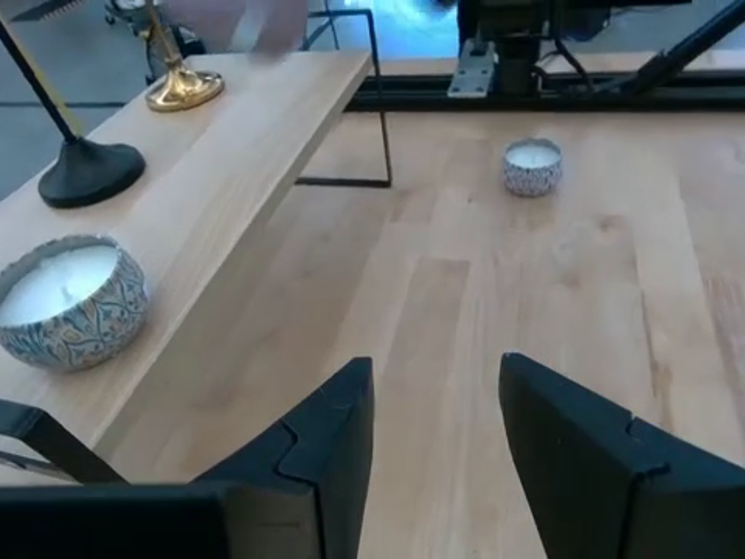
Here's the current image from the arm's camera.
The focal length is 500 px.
sideways + vertical offset from gripper axis to the black holder seen at (x=97, y=170)
Answer in centimetres.
=> Left: 20.1 cm / up: 1.4 cm.
Along the direction of approach, how far does the white candle seen at (x=69, y=274) lie ahead of the tips in centimetres?
=> 11.3 cm.
Is the black holder seen at (x=97, y=170) beyond where the jaws end up after a 10 cm advance along their pointing direction? Return a boolean.
=> True
